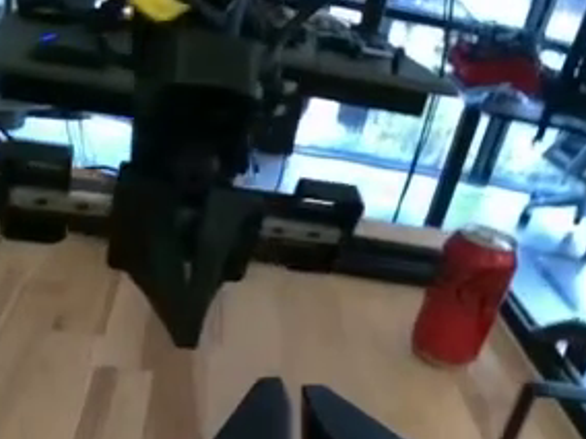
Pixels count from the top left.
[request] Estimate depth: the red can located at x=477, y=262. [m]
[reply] ~0.566 m
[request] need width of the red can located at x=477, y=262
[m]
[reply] ~0.058 m
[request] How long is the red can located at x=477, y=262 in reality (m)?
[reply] ~0.127 m
